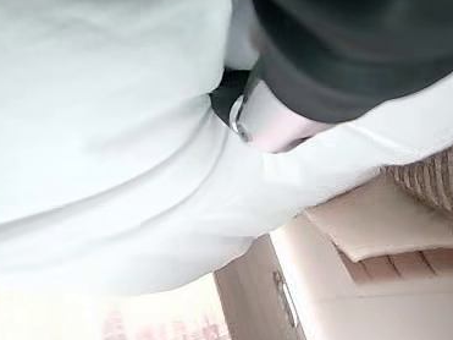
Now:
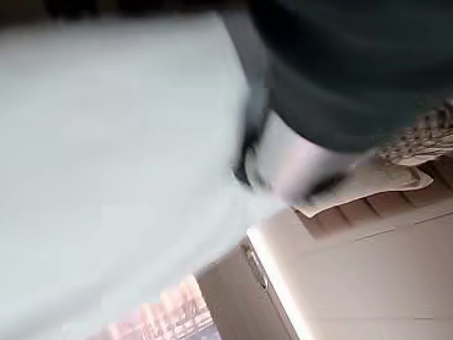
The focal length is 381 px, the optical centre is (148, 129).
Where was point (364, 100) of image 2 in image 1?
on the gripper
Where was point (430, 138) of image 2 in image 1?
out of view
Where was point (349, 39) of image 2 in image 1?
on the gripper
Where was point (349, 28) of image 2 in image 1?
on the gripper
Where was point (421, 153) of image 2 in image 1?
out of view
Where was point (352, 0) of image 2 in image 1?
on the gripper
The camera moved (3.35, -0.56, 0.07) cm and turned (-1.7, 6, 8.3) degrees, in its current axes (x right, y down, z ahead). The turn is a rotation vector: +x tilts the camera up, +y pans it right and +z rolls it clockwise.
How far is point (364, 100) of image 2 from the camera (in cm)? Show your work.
In image 1: it moves with the camera, so can't triangulate
Depth by eye ≈ 11.0 cm
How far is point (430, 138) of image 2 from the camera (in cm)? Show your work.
In image 1: out of view, so can't triangulate
Depth by eye ≈ 103.4 cm
